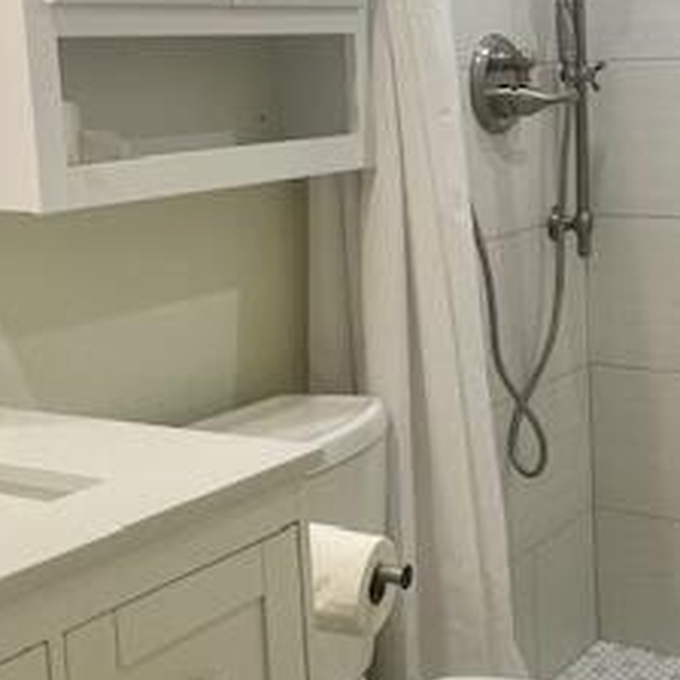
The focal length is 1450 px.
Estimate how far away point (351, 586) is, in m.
1.60
